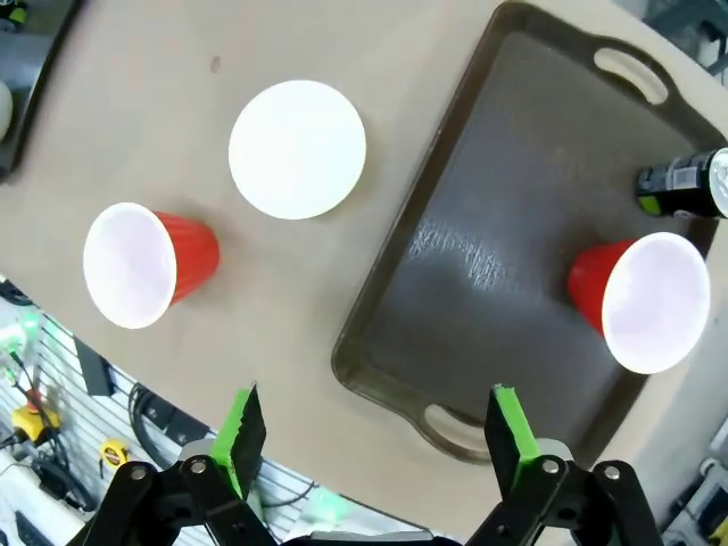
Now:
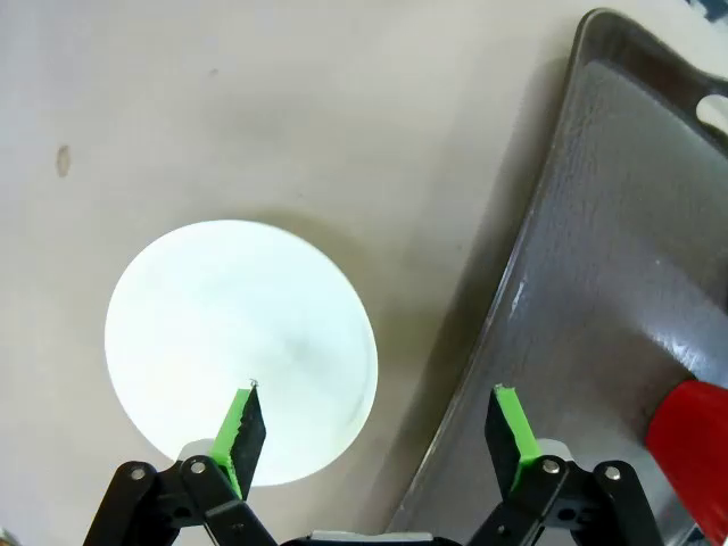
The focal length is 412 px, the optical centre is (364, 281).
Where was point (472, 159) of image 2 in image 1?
[433, 80]
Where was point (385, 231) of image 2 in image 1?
[383, 111]
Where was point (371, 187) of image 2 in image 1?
[379, 89]
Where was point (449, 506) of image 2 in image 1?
[409, 301]
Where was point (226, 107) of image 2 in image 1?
[311, 47]
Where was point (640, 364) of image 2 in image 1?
[551, 220]
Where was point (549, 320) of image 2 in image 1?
[477, 172]
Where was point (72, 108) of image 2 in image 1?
[225, 39]
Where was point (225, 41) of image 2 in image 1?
[314, 16]
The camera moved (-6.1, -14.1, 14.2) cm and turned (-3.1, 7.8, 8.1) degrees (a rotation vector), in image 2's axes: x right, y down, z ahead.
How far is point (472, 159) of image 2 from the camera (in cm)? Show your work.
Match in image 1: (433, 80)
Lens distortion: too large to triangulate
Depth ≈ 18.2 cm
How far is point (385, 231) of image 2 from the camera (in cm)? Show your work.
Match in image 1: (383, 111)
Lens distortion: too large to triangulate
Depth ≈ 18.8 cm
